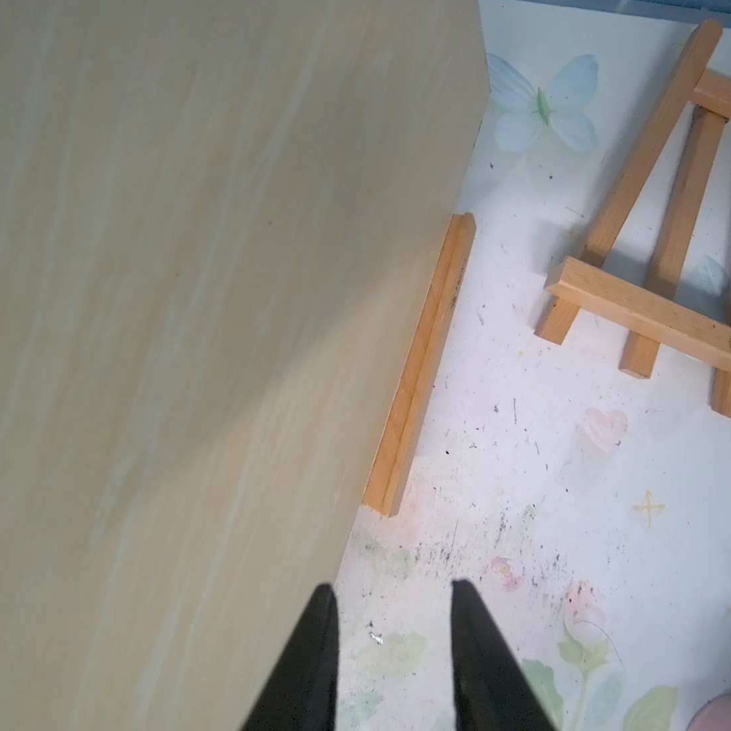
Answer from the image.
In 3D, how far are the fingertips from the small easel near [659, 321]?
312 mm
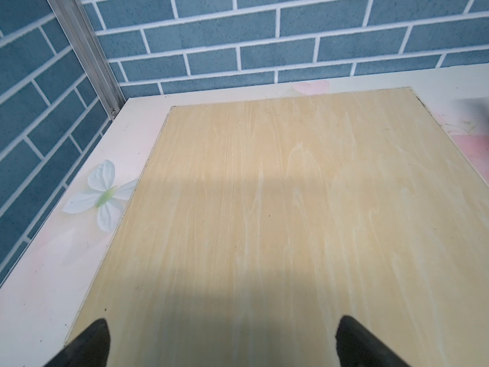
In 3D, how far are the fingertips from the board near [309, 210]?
127 mm
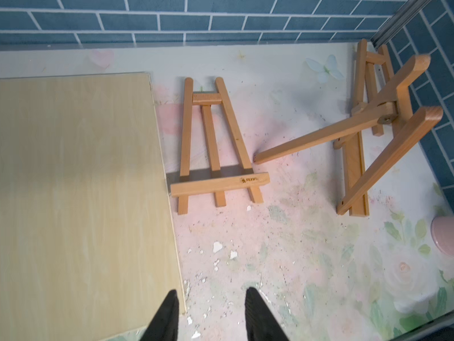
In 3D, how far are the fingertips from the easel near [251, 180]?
289 mm
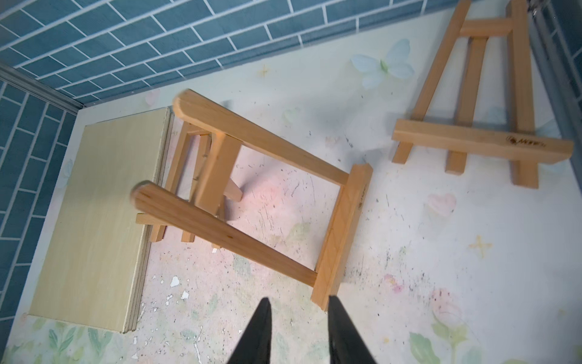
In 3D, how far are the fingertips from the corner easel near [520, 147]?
333 mm
